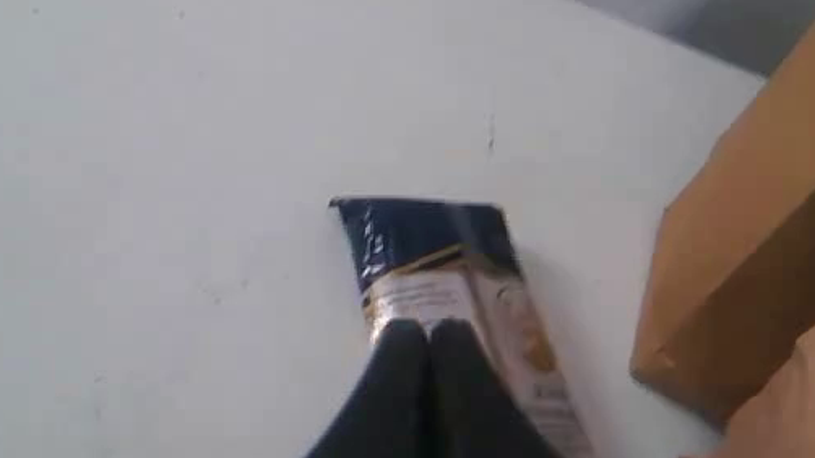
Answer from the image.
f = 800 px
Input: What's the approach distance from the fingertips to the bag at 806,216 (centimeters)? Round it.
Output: 20 cm.
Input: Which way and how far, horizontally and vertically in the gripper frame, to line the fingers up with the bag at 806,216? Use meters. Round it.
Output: Right: 0.16 m, down: 0.06 m.
